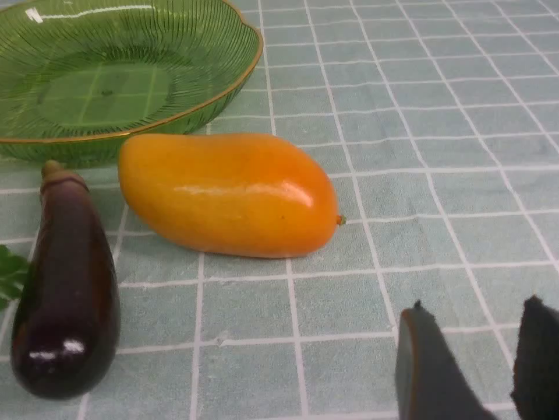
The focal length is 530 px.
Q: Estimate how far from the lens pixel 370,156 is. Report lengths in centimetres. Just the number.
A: 35.9
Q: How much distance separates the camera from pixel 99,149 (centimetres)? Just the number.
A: 32.4
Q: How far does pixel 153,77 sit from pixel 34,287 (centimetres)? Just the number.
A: 26.0
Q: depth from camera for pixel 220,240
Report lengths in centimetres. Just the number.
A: 26.8
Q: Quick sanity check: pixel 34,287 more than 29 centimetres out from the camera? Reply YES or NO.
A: NO
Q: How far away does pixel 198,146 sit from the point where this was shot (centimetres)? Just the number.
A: 27.4
